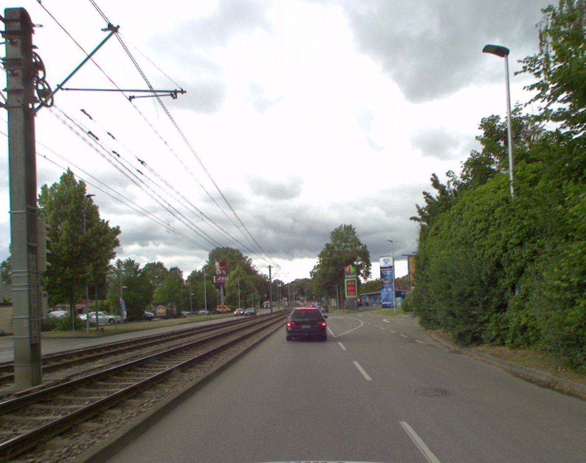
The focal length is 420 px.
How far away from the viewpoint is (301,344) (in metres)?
15.8

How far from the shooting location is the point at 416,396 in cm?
645

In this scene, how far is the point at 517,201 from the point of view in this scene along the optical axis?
9.27m

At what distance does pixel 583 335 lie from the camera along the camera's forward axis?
6581mm

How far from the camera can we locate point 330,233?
7687cm

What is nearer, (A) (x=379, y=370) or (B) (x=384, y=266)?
(A) (x=379, y=370)

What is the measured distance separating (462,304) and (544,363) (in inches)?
171

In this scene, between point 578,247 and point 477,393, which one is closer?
point 477,393

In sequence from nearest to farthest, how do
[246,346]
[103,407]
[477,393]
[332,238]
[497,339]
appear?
[103,407] → [477,393] → [497,339] → [246,346] → [332,238]

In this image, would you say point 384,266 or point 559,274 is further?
point 384,266

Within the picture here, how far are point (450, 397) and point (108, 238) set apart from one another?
31242 millimetres

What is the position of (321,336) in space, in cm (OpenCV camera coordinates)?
(124, 440, 1729)

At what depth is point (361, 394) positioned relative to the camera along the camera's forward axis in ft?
21.6

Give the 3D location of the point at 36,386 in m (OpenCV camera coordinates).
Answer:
(-4.98, 2.97, 7.90)

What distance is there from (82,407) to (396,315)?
37995 millimetres

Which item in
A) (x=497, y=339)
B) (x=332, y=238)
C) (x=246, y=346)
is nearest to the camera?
(x=497, y=339)

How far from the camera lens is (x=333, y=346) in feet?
49.3

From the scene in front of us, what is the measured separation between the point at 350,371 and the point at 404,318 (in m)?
27.3

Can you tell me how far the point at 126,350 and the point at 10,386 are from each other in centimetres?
663

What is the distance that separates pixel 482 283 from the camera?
11.8m

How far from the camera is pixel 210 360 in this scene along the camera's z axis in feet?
36.1

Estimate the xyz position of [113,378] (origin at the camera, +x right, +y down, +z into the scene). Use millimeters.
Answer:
(-3905, 3155, 8826)

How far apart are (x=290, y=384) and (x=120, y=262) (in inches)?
2030
